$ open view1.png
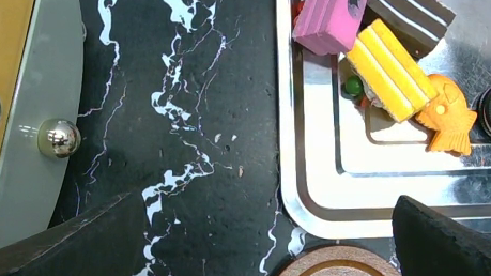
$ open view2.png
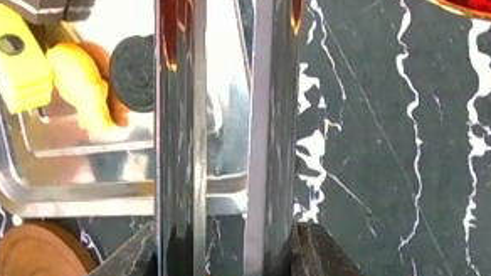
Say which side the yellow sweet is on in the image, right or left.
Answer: left
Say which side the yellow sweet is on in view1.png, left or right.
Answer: right
